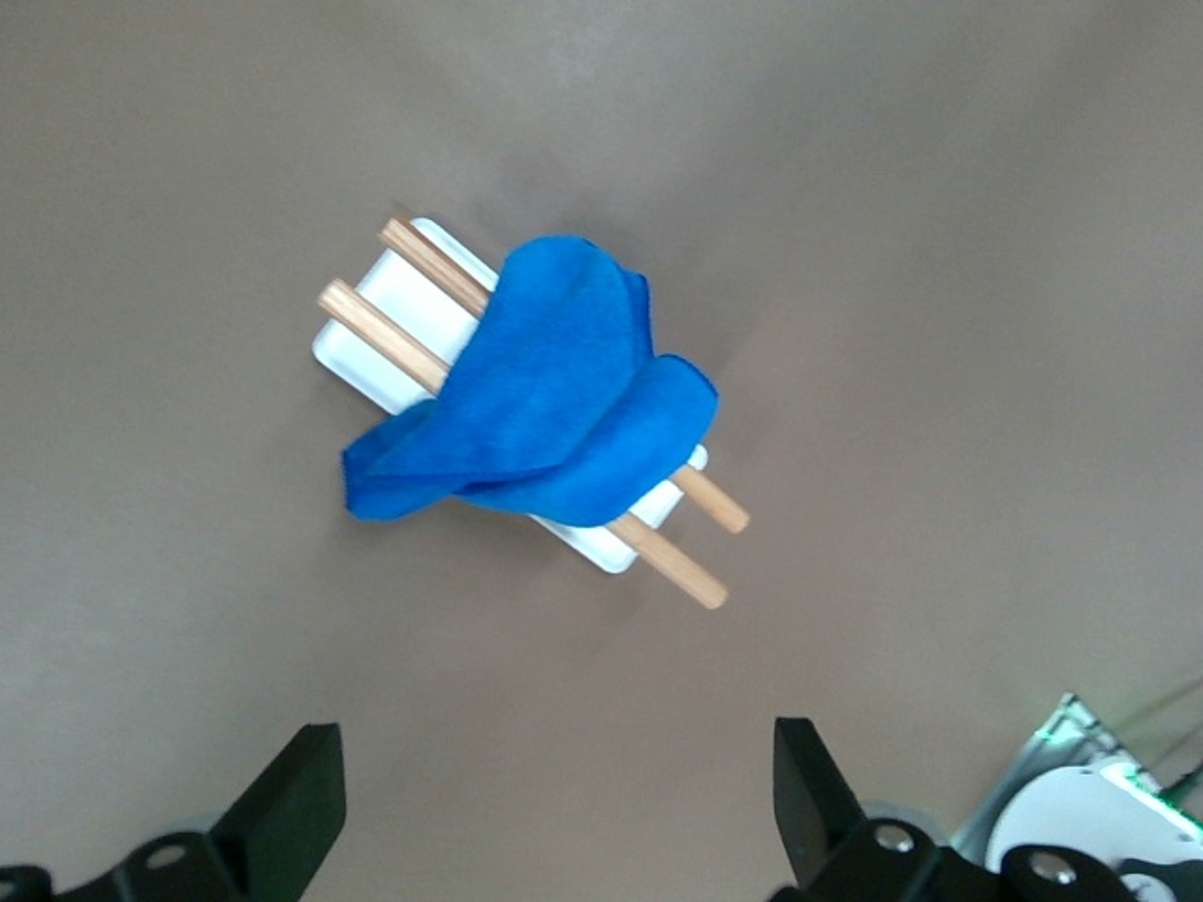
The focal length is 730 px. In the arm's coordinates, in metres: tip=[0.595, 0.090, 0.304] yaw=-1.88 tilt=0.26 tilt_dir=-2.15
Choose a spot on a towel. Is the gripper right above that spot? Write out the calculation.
Towel: pixel (536, 389)
Where the gripper would land: (469, 486)
Offset right in the image ≈ 0.023 m
Offset up in the image ≈ 0.068 m
Image right, in the arm's axes = (cos(yaw), sin(yaw)) = (cos(-1.88), sin(-1.88)) = (-0.304, -0.953)
Image up, in the arm's axes = (-sin(yaw), cos(yaw)) = (0.953, -0.304)
Move = offset right × image right + offset up × image up = 0.023 × (-0.304, -0.953) + 0.068 × (0.953, -0.304) = (0.058, -0.043) m
Goal = tip + move = (0.595, 0.090) + (0.058, -0.043) = (0.653, 0.047) m
Length of the move = √(0.058² + (-0.043)²) = 0.072 m
Lined up (within 0.02 m)? 0.072 ≥ 0.02, so no
